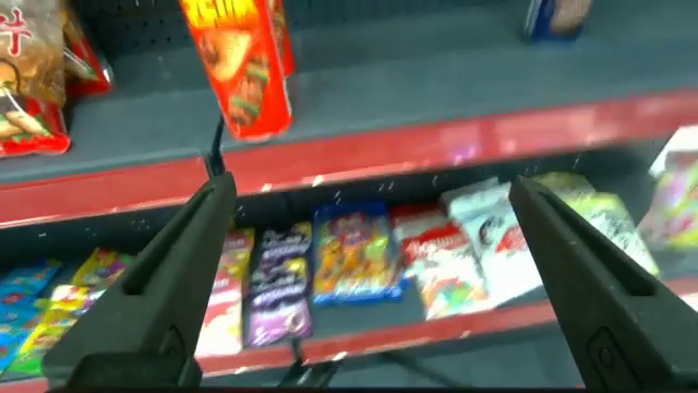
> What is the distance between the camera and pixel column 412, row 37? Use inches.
19.1
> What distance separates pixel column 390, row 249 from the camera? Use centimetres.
69.8
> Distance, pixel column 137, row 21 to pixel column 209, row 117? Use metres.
0.273
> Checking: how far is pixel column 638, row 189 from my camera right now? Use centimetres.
80.2
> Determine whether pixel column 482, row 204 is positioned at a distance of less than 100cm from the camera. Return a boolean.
True
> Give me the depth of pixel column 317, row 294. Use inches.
25.2
